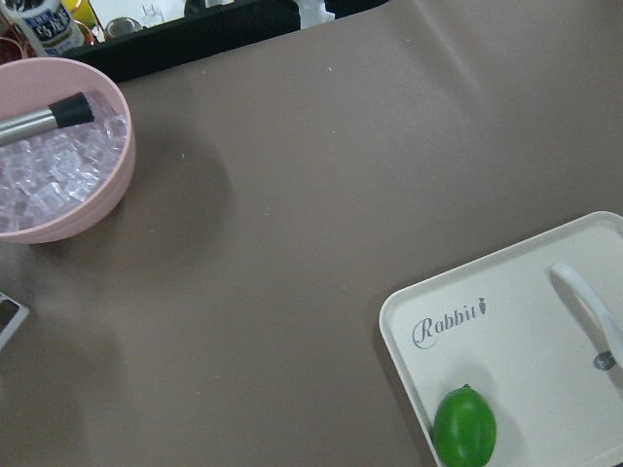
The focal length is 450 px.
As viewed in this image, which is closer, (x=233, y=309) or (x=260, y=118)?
(x=233, y=309)

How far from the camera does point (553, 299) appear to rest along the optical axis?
0.47 meters

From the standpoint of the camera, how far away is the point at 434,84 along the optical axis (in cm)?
57.4

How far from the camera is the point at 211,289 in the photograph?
46.9cm

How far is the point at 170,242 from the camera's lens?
487 mm

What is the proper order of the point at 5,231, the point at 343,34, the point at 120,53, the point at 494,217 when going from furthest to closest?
1. the point at 343,34
2. the point at 120,53
3. the point at 494,217
4. the point at 5,231

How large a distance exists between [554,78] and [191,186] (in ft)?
1.57

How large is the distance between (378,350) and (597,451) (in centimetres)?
22.0

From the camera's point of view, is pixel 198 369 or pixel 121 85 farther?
pixel 121 85

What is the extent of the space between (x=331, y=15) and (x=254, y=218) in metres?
0.33

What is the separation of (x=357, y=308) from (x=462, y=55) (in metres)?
0.37

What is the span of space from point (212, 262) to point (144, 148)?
0.17m

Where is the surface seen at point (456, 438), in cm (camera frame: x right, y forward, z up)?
(12.2, 38.4, -17.2)

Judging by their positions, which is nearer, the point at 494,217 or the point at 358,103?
the point at 494,217

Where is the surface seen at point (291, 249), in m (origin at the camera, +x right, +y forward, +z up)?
(-0.022, 0.487, -0.014)

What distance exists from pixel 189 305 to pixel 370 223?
212 millimetres

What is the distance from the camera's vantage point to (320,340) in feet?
1.48

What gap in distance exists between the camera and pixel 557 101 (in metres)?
0.57

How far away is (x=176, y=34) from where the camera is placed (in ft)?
1.84

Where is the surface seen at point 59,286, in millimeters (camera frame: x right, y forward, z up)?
(-260, 466, -52)

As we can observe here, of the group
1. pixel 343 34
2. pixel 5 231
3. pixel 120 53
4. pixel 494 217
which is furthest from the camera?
pixel 343 34

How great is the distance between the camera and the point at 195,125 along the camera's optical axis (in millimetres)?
543

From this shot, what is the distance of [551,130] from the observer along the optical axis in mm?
552
